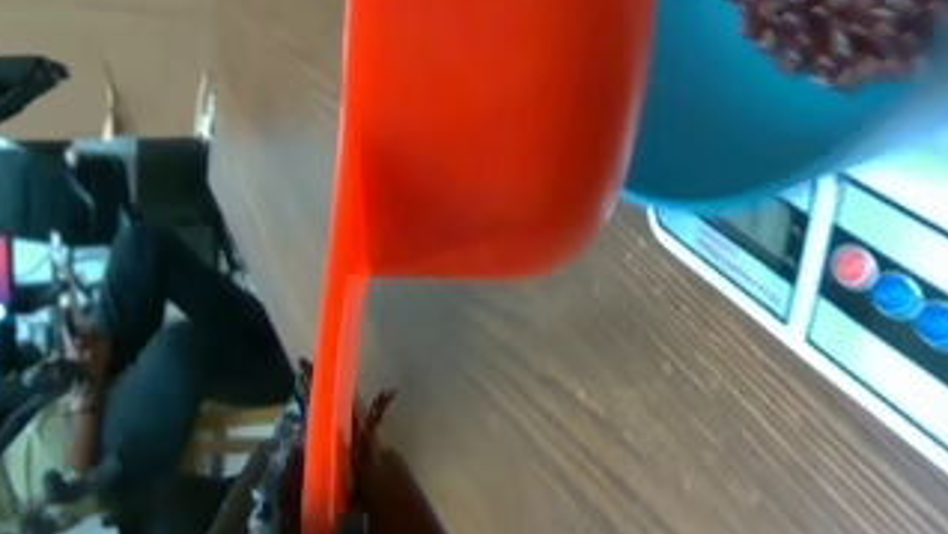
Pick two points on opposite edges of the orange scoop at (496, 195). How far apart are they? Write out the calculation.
Actual size ≈ 2.8 cm
Edges: (339, 180), (609, 206)
Apparent size = √((609 − 339)² + (206 − 180)²) = 271 px
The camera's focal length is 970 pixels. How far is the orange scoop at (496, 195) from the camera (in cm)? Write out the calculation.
Depth = focal length × actual size / apparent size = 970 × 2.8 / 271 = 10.0 cm
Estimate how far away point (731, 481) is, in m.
0.337
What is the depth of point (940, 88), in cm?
15.5
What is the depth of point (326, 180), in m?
0.731
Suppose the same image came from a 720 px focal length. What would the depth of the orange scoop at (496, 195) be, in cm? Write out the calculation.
Depth = focal length × actual size / apparent size = 720 × 2.8 / 271 = 7.4 cm
